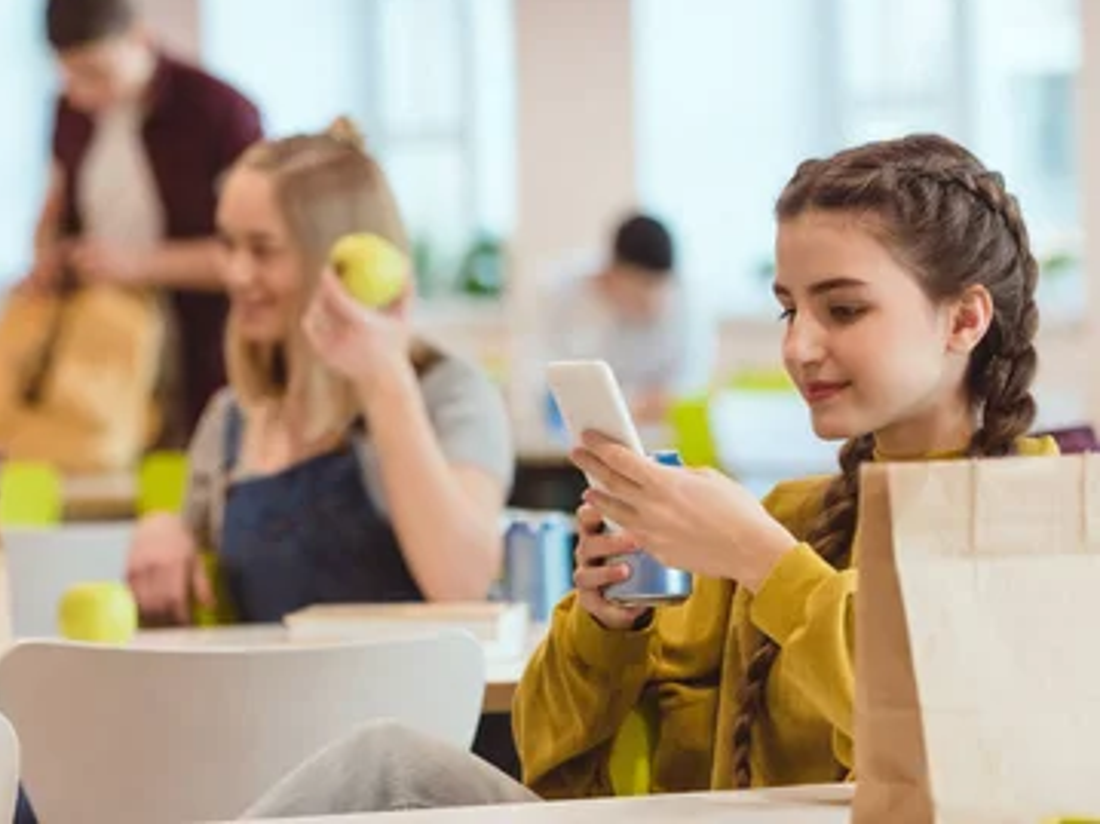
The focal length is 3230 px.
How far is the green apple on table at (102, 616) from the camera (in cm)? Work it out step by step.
Endpoints: (56, 612), (137, 612)
Physical size ≈ 9.4 cm
Size in pixels = 137 - 56 = 81 px
Depth = focal length · physical size / size in pixels = 3230 · 9.4 / 81 = 374.8 cm
